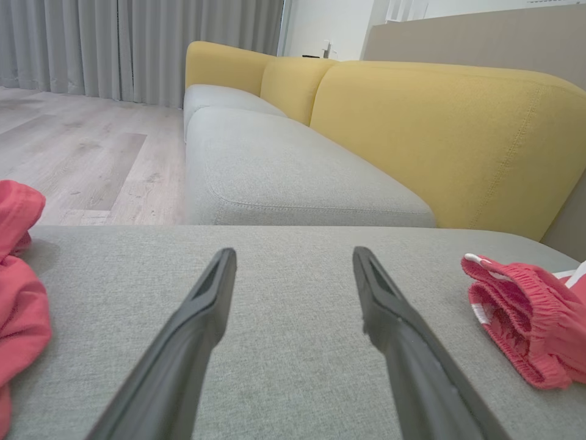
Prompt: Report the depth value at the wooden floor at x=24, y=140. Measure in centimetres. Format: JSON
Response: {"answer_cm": 152.4}

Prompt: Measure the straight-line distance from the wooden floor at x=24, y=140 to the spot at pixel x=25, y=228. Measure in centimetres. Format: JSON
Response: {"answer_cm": 181.9}

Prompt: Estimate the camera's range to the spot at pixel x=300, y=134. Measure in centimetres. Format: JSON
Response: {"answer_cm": 108.9}

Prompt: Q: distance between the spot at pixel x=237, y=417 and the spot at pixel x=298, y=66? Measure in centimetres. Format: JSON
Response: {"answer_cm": 189.4}

